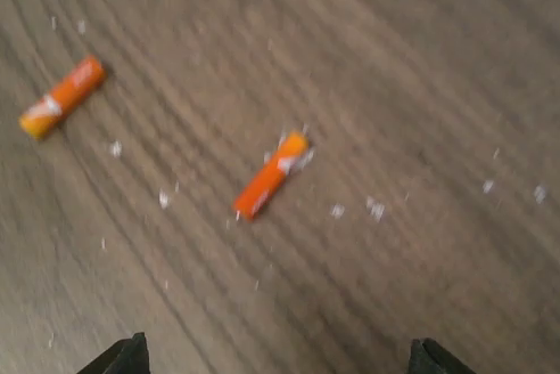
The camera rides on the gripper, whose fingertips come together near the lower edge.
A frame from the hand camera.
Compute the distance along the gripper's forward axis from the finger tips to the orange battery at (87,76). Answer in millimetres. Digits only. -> 129
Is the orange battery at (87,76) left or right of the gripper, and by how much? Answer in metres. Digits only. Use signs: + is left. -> 0.093
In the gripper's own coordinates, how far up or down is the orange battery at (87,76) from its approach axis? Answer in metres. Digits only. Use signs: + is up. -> 0.040
